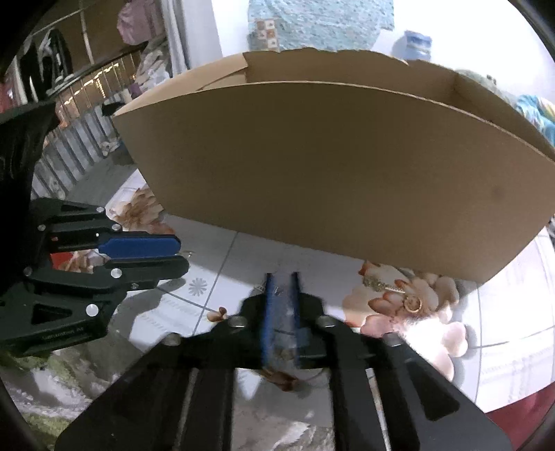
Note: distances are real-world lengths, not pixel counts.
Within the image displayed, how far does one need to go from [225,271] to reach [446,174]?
143 mm

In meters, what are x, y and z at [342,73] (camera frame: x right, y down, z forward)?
(0.073, -0.193, 0.207)

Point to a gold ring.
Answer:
(412, 304)

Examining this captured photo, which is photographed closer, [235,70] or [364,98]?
[364,98]

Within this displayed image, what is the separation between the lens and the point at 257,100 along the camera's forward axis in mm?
69

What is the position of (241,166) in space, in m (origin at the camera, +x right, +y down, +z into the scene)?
(-0.021, -0.031, 0.103)

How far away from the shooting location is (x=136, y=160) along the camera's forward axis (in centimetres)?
13.4

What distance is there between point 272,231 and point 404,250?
0.088 m

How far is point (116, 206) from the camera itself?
0.208 meters

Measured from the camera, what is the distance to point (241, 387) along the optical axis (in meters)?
0.096

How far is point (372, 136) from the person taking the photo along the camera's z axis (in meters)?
0.066

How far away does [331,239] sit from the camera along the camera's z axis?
13.0 cm

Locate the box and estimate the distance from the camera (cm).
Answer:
[330, 173], 8.8 cm

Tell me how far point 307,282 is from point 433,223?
84 mm

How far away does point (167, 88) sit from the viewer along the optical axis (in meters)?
0.141

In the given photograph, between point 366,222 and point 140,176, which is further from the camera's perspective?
point 140,176

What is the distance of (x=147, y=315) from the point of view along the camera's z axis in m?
0.127

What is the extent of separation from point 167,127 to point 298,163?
0.075 metres

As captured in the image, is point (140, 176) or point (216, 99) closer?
point (216, 99)
